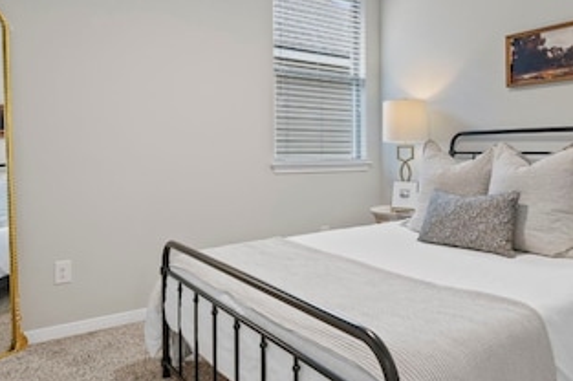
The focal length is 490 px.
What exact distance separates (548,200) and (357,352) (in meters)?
1.39

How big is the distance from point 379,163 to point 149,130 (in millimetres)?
2006

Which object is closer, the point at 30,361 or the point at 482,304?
the point at 482,304

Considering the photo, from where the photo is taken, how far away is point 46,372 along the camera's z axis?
264 centimetres

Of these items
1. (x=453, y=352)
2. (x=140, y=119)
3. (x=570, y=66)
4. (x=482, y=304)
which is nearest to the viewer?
(x=453, y=352)

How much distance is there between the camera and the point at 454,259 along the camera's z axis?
6.95 ft

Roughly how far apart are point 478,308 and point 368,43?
322 centimetres

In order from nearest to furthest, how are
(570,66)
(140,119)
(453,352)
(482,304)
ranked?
1. (453,352)
2. (482,304)
3. (570,66)
4. (140,119)

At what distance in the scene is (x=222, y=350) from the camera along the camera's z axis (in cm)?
192

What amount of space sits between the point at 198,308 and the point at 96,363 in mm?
941

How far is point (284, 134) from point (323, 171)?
45 cm

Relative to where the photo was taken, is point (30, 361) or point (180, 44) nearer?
point (30, 361)

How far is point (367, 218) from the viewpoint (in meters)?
4.29

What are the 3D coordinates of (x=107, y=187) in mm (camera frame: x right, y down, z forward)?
(-1055, -32, 3178)

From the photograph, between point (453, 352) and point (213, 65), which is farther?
point (213, 65)

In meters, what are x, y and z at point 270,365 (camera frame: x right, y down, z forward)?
(-0.04, 0.55, 1.62)

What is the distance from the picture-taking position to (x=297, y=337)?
1.47 meters

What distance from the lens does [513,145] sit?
3.14 meters

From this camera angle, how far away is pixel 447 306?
4.82ft

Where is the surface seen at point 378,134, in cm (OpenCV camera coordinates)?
(85, -51, 429)

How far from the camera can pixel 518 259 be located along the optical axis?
6.74 ft

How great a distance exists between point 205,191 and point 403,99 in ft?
5.41

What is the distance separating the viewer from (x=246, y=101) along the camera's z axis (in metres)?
3.62
